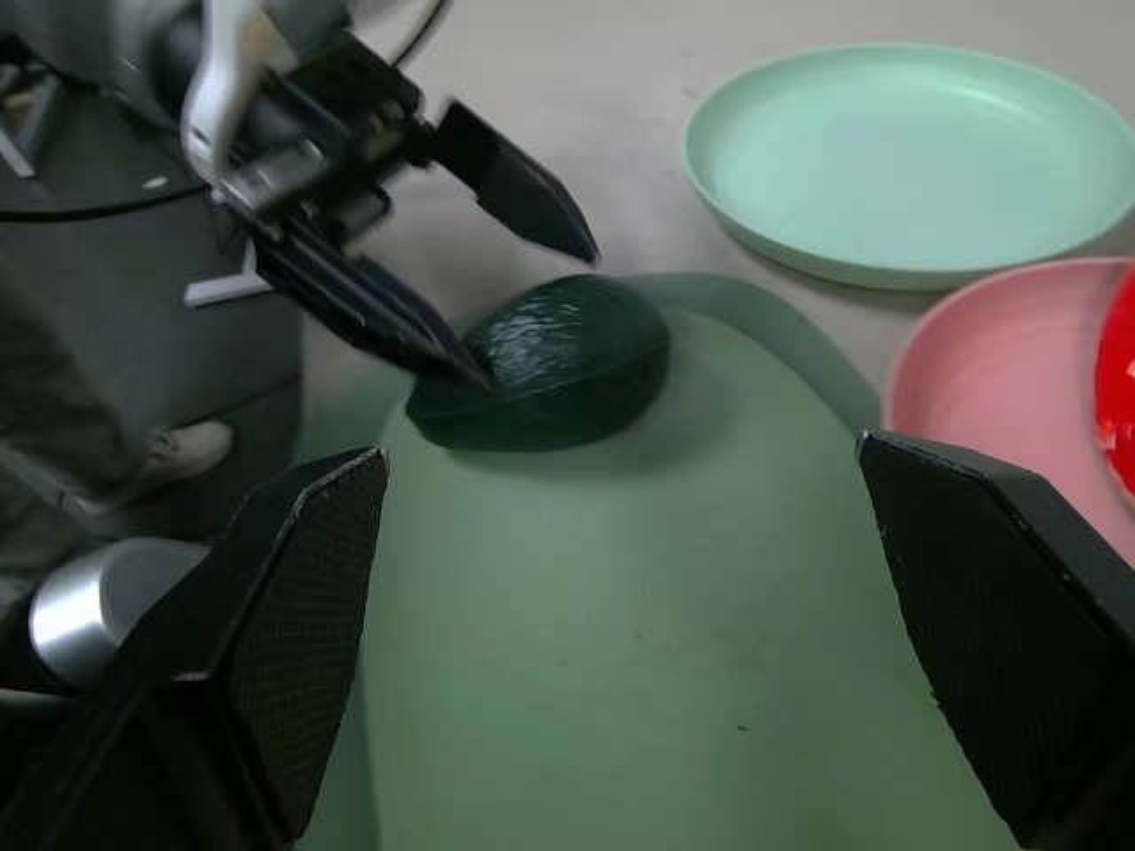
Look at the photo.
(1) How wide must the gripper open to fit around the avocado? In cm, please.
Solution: 5.0
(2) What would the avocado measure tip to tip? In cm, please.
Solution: 8.6
